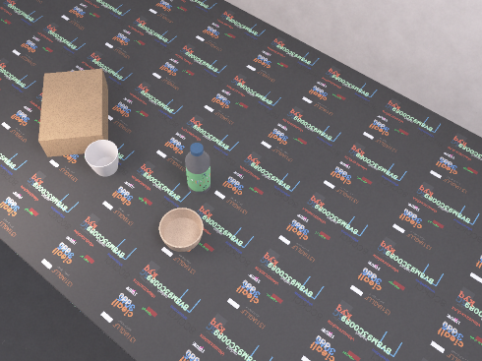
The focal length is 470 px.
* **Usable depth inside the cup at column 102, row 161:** 0.060m
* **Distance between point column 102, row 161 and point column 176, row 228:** 0.283m
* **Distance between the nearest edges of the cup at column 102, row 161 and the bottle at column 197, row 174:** 0.181m
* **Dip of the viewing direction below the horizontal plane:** 59°
